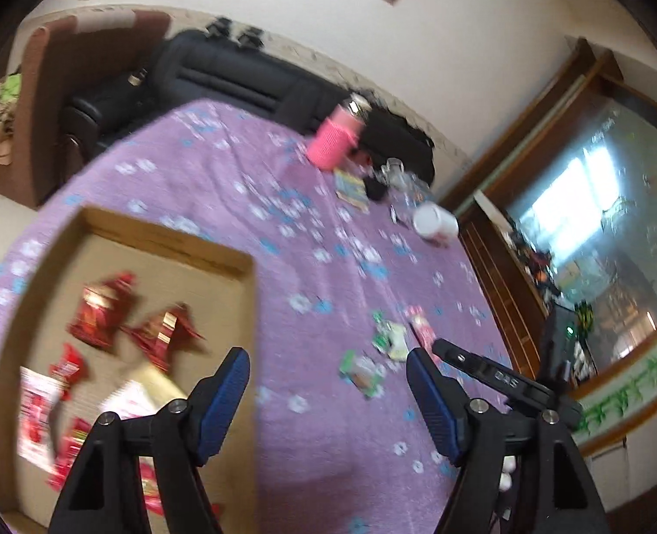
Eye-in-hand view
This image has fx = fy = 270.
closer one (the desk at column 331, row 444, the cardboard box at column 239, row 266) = desk
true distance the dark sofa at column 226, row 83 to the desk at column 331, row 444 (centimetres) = 153.4
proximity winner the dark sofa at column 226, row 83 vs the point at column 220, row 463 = point at column 220, row 463
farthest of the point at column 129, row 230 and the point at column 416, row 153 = point at column 416, row 153
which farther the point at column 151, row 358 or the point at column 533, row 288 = point at column 533, row 288
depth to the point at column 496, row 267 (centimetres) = 114.3
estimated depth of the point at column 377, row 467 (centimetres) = 22.1
